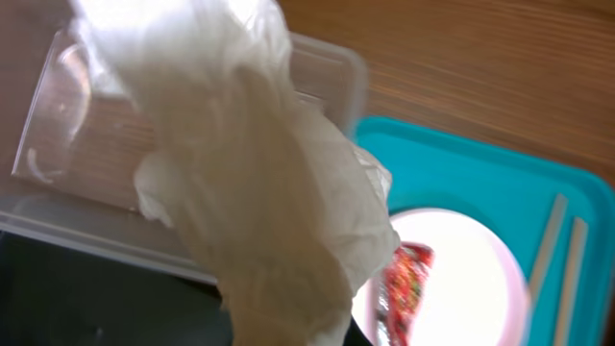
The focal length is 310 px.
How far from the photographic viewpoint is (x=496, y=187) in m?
0.324

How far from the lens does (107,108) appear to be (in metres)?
0.309

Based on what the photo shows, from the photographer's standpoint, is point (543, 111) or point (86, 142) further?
point (543, 111)

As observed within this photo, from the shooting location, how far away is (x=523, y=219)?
0.324 metres

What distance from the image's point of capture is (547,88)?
1.105 feet

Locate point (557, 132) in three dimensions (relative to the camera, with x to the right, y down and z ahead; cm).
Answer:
(27.0, -4.6, 33.5)

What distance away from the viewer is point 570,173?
0.326 meters

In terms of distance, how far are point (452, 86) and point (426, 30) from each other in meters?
0.066

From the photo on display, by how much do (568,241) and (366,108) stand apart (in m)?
0.255

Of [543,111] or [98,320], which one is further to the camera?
[543,111]

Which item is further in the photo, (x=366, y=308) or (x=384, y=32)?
(x=384, y=32)

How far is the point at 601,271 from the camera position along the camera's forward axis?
0.315 meters

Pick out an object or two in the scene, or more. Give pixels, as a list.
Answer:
- crumpled white tissue (259, 173)

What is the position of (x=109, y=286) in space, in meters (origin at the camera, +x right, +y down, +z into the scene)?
(-0.195, 0.110, 0.301)

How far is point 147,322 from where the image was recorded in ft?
0.989

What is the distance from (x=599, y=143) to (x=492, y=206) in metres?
0.143

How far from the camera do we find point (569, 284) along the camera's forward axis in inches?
12.66

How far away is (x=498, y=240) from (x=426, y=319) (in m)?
0.105
